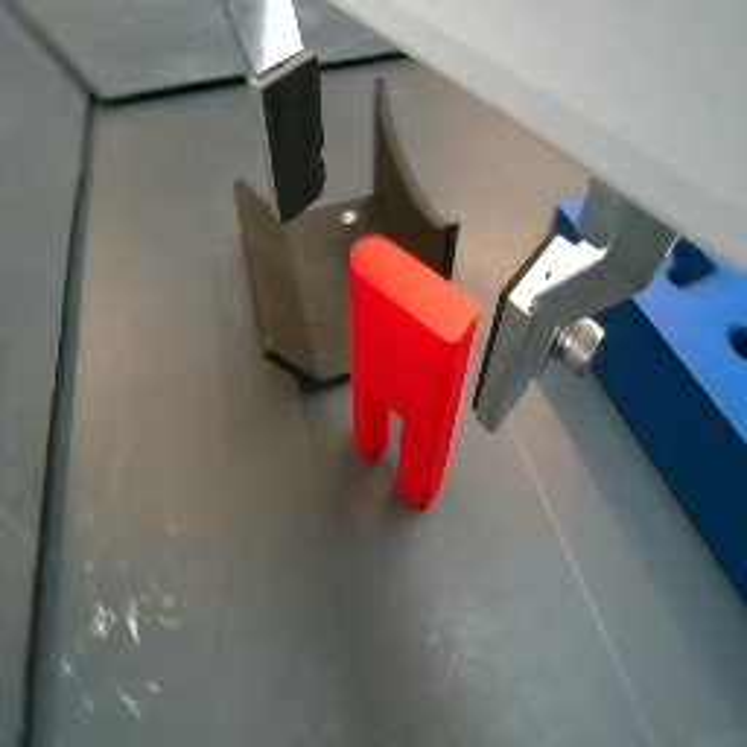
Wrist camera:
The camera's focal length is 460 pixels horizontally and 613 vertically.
Input: longest dimension the red block at pixel 412,331
[a] 147 millimetres [b] 103 millimetres [c] 210 millimetres
Output: [b] 103 millimetres
